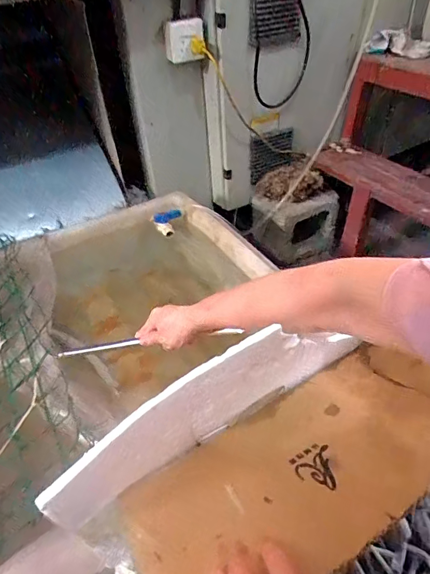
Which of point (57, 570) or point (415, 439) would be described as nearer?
point (415, 439)

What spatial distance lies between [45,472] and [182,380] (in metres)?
0.384

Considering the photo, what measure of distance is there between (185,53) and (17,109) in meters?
0.476

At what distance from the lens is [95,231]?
108.6cm

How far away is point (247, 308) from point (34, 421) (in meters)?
0.442

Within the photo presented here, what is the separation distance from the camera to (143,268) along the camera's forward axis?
43.51 inches

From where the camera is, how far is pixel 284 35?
3.433 ft

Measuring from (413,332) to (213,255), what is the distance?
2.651 ft

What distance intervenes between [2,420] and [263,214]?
0.933 meters

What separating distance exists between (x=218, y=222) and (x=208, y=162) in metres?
0.270

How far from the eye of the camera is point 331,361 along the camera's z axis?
1.595 ft

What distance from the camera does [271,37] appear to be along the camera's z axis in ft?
3.415

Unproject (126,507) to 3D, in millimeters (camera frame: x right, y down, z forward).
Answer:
(-84, 209, 381)

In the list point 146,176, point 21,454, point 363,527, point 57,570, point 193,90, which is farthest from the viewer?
point 146,176

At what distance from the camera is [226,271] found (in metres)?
1.049

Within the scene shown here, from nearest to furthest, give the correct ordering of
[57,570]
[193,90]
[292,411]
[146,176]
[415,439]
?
[415,439]
[292,411]
[57,570]
[193,90]
[146,176]

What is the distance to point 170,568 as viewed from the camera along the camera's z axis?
1.021ft

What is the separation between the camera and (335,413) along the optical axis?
0.417 meters

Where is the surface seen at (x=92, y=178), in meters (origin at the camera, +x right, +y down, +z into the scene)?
(-0.345, -0.307, 1.135)

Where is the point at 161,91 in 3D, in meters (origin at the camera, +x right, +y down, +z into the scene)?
(-0.146, -0.536, 1.103)

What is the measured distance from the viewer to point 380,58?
1.100m

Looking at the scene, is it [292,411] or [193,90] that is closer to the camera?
[292,411]

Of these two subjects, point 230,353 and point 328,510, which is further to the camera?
point 230,353
